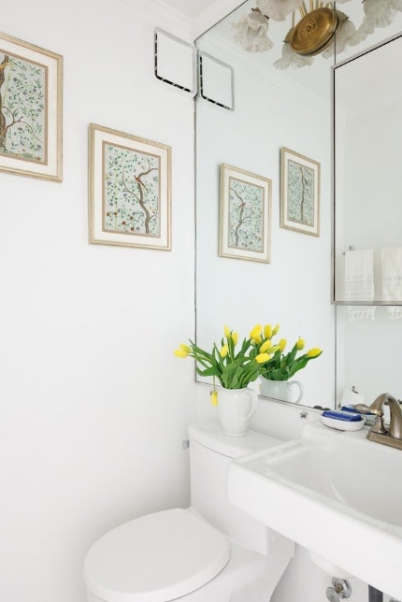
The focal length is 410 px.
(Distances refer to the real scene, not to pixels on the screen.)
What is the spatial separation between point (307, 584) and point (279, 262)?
3.69ft

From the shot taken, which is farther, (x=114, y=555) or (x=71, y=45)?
(x=71, y=45)

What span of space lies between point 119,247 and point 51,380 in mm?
549

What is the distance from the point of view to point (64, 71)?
145cm

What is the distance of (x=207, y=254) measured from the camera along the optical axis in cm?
184

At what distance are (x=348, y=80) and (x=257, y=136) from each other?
426mm

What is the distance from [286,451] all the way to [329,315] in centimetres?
49

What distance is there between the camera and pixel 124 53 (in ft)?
5.30

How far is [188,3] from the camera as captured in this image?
5.68 ft

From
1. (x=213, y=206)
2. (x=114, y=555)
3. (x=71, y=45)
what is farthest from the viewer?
(x=213, y=206)

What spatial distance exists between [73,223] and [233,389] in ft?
2.71

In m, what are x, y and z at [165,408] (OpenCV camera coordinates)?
(-0.15, 0.46, 1.75)

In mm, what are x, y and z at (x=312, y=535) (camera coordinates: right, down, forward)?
(218, 456, 811)

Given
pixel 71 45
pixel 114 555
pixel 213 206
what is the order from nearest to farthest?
pixel 114 555 < pixel 71 45 < pixel 213 206

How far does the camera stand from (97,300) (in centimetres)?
155

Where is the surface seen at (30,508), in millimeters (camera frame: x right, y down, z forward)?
(-567, 687, 1391)

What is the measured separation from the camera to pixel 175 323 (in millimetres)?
1798

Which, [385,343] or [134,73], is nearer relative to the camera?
[385,343]

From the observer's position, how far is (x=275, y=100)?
1593 mm

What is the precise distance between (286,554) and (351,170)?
1267 millimetres

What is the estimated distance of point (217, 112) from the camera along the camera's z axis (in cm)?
180

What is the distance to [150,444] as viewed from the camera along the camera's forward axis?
1.70 meters

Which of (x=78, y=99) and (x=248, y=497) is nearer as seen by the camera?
(x=248, y=497)
